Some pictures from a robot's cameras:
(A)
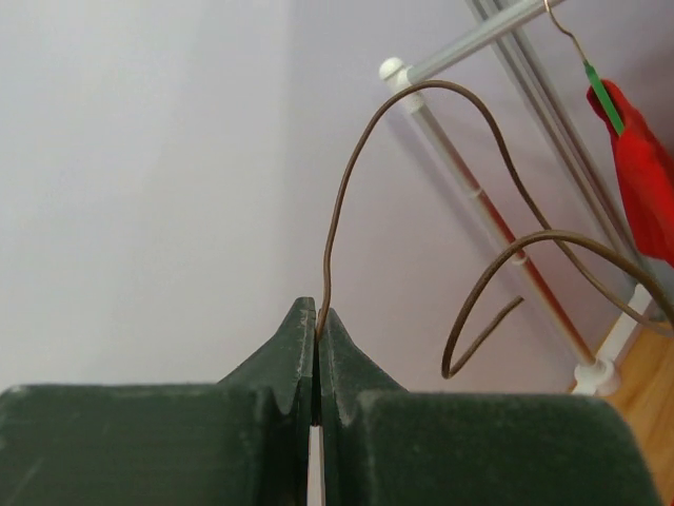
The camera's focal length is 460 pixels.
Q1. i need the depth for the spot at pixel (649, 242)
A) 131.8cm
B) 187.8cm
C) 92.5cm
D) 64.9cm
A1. D

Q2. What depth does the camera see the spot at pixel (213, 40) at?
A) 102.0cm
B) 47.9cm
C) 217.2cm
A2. B

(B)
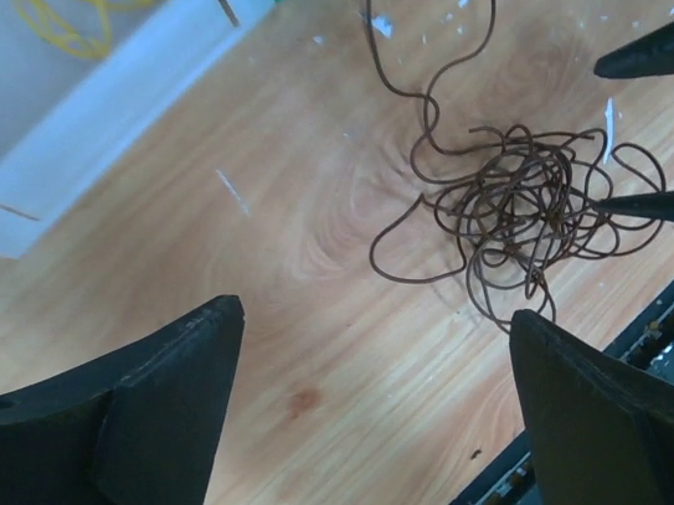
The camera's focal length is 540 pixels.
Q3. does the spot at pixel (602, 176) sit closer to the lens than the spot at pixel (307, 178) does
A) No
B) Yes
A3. A

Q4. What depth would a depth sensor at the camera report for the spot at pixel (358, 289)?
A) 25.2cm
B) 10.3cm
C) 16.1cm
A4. A

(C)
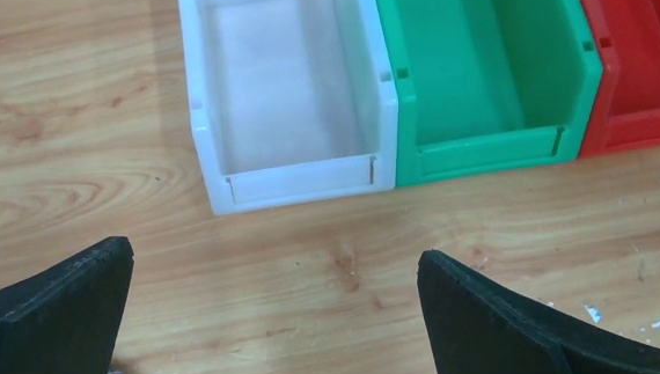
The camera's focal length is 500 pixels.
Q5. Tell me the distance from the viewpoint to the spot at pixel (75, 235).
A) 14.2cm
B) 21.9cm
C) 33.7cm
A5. C

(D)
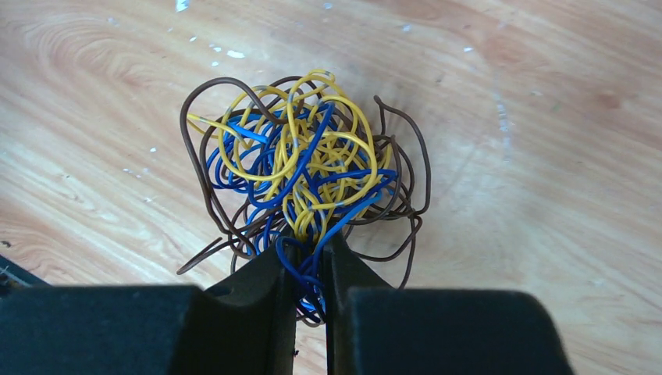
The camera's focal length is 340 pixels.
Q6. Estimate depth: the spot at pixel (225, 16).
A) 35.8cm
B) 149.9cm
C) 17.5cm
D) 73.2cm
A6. C

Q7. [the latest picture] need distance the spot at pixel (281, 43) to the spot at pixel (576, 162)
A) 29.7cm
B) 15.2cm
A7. B

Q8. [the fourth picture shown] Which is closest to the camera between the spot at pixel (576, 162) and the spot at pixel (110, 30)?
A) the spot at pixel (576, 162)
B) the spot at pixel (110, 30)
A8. A

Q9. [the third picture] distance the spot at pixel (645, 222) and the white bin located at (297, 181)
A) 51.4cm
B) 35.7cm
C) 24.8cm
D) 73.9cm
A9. C

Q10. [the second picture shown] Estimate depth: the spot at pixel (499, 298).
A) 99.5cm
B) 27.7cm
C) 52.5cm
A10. B

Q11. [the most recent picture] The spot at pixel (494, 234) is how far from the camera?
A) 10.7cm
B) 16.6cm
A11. B

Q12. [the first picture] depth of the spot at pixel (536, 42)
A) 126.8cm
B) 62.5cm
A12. B

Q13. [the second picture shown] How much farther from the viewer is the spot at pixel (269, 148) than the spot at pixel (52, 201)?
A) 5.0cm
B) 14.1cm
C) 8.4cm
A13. A

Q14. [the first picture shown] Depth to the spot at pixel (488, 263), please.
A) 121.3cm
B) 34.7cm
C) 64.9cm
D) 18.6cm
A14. C

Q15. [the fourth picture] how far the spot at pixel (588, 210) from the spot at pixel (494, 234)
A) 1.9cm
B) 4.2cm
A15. B

